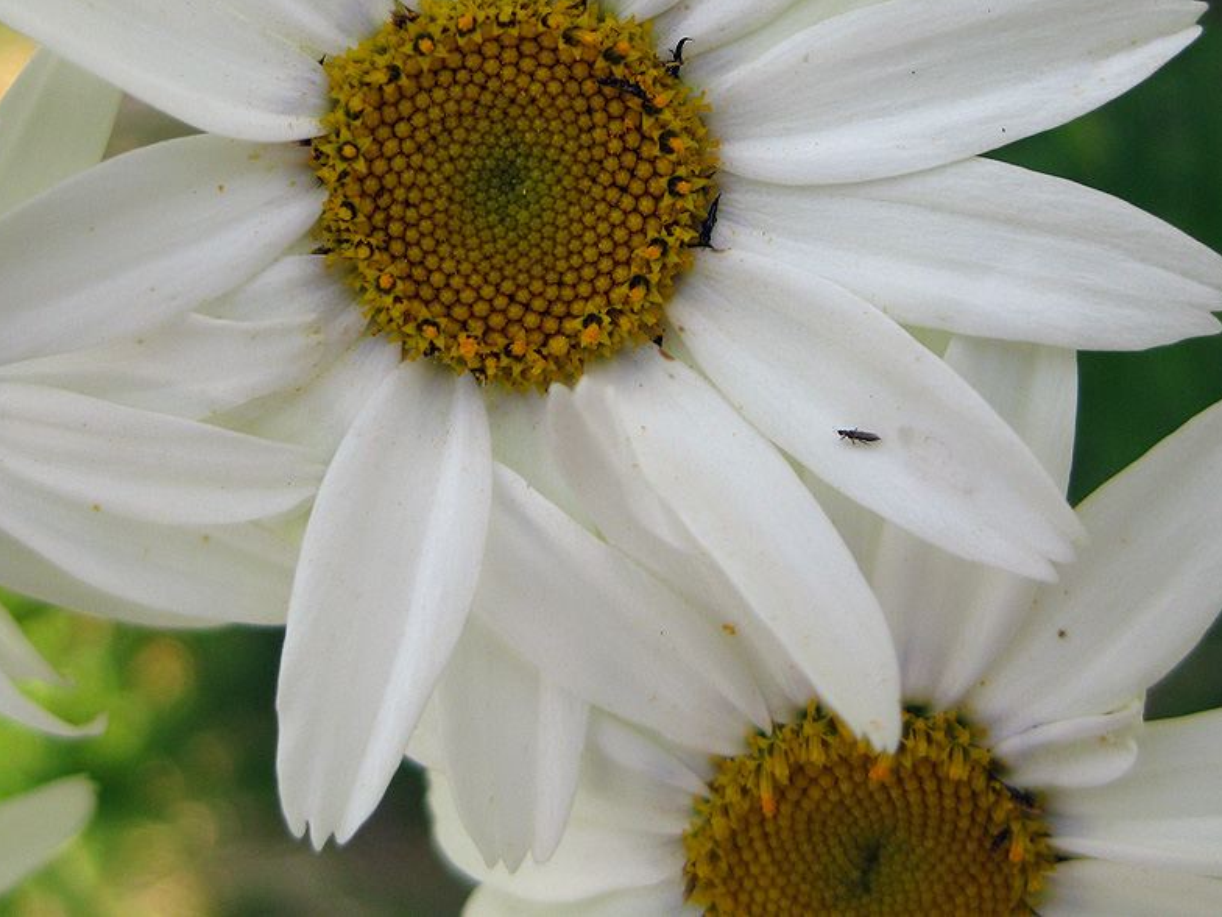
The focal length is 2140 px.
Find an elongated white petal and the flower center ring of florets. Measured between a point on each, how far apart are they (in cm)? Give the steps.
Elongated white petal: pixel (993, 253), depth ≈ 8.2 cm
Flower center ring of florets: pixel (512, 180), depth ≈ 8.8 cm
Offset across the image ≈ 1.9 cm
Depth offset = 8.8 - 8.2 = 0.6 cm
Total distance = √(offset across the image² + depth offset²) = √(1.9² + 0.6²) = 2.0 cm
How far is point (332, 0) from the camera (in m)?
0.086
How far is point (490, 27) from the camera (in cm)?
8.6
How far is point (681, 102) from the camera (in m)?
0.087
